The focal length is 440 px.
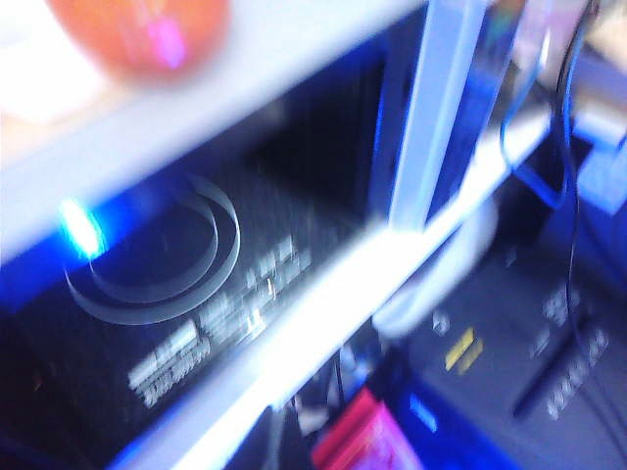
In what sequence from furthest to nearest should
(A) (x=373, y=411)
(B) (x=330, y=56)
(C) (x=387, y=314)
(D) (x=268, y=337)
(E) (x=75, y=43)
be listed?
(C) (x=387, y=314), (A) (x=373, y=411), (D) (x=268, y=337), (B) (x=330, y=56), (E) (x=75, y=43)

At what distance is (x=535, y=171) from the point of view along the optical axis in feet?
2.27

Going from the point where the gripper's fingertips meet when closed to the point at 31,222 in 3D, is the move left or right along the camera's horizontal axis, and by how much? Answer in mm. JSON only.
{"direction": "left", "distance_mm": 96}

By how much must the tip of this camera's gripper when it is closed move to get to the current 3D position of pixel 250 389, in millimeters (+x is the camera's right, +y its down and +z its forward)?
(-54, 98, 300)

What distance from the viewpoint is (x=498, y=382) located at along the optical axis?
636mm

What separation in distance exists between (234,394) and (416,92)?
0.961 feet

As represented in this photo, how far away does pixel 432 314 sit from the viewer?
0.70 meters

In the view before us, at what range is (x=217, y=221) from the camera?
44.4 centimetres

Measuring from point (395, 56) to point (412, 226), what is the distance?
0.19 m

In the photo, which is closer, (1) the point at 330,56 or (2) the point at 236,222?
(1) the point at 330,56

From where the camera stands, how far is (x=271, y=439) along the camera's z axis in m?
0.09

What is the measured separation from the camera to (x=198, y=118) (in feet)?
0.65

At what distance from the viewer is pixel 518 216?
2.705 ft

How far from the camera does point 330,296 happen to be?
44.7cm

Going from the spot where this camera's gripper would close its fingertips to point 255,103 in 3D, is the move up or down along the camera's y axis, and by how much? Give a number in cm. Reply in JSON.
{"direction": "up", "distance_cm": 10.0}

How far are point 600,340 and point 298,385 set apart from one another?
511 mm

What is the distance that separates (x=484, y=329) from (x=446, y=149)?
39.9 cm

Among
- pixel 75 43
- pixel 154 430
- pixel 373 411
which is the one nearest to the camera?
pixel 75 43

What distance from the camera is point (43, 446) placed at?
303mm

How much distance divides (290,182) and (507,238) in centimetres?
48.8

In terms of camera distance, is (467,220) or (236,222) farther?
(467,220)

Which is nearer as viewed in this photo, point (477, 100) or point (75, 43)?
point (75, 43)

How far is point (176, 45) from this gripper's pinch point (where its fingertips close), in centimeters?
15.6

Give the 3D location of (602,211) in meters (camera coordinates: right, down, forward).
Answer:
(0.424, -0.036, 0.675)

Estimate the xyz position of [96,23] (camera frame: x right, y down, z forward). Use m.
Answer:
(-0.086, -0.081, 0.170)

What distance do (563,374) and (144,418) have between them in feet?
1.89

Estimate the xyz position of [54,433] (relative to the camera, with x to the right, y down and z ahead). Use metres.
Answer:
(-0.190, 0.140, 0.316)
